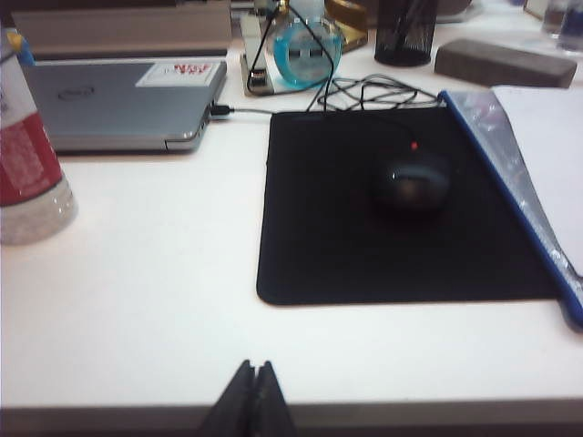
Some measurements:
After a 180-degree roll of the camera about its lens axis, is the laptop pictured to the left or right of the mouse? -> Right
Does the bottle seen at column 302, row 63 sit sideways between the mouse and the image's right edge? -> No
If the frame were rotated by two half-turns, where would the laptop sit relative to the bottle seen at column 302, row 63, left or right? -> Left
